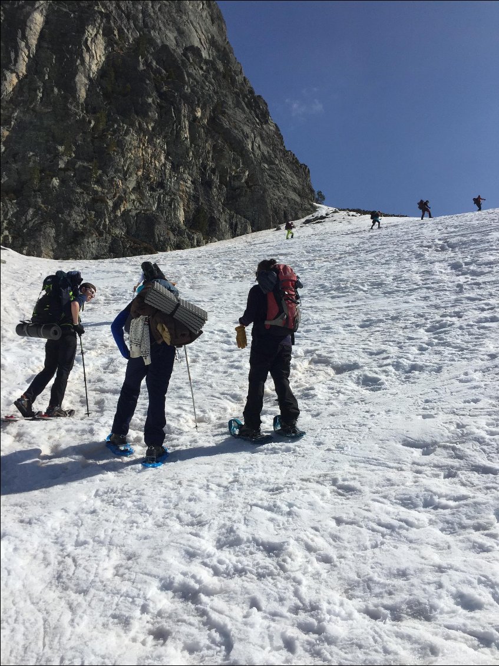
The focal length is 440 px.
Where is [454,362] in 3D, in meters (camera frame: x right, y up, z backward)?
(3.33, -0.47, -7.14)

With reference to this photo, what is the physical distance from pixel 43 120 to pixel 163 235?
12.7m

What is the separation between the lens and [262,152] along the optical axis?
55844 millimetres

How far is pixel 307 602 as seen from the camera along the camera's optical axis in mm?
2697

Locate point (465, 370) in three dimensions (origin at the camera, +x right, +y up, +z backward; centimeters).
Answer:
(328, -57, -668)

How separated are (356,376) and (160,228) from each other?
117ft

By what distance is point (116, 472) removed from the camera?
165 inches

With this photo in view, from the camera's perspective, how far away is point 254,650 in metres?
2.35

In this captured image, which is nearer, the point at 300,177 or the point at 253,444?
the point at 253,444

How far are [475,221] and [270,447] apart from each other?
19811mm

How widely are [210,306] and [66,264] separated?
896 cm

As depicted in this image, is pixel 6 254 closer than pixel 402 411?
Yes

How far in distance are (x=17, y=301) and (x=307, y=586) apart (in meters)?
2.42

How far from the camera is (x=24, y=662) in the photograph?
4.77 ft

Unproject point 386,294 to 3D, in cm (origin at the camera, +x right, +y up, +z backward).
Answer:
(384, 107, -1237)

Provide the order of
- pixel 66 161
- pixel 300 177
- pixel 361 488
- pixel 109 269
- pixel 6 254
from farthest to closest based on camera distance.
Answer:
pixel 300 177
pixel 66 161
pixel 109 269
pixel 361 488
pixel 6 254

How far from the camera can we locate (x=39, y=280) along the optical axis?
3.93 m

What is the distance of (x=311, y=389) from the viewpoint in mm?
6969

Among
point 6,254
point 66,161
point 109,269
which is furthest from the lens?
point 66,161

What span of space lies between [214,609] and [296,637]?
0.50 metres

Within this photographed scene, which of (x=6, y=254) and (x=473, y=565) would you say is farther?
(x=473, y=565)

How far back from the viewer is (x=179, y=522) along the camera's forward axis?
11.1ft

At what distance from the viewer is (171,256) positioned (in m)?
25.8
